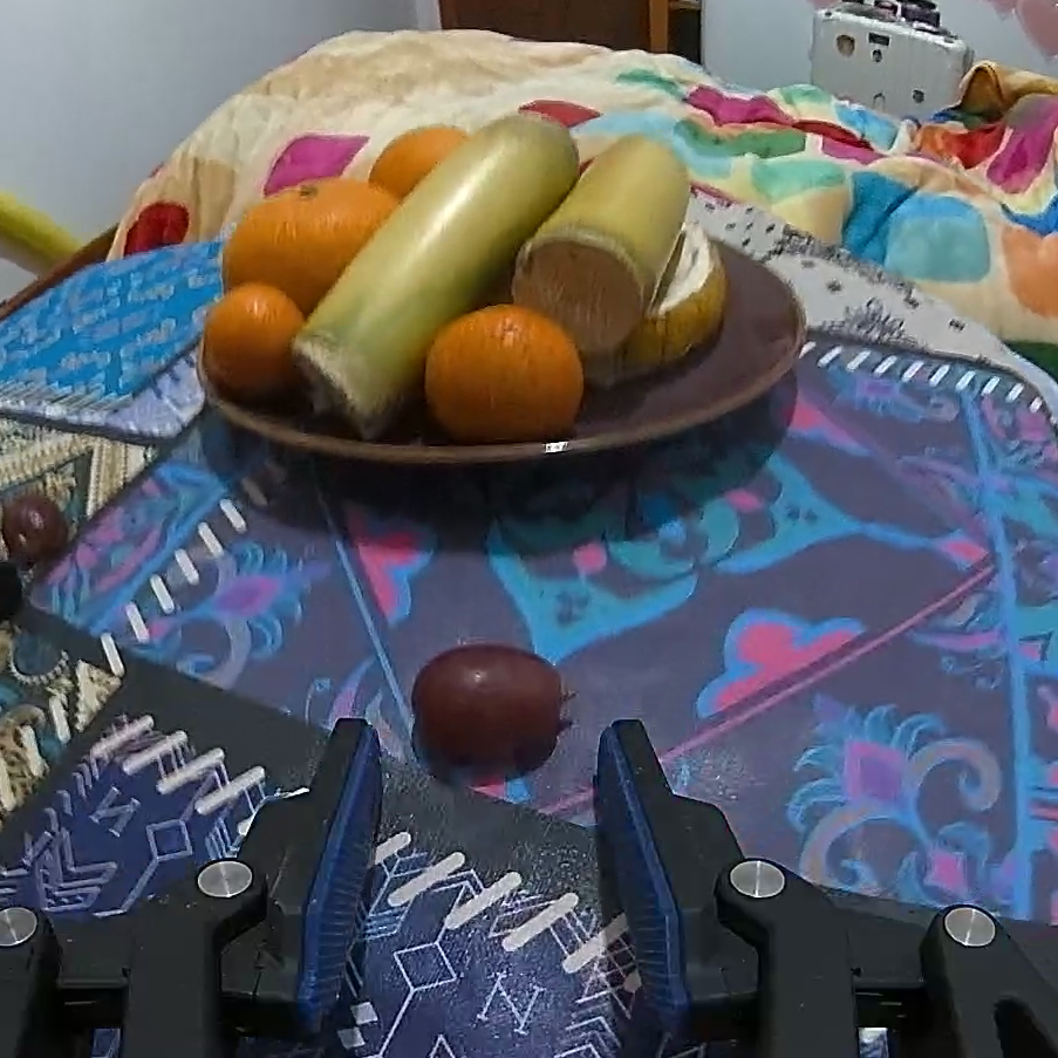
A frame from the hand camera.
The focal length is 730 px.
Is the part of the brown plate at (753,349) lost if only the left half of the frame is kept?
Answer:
yes
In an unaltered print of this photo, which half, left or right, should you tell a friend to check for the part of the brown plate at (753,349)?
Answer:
right
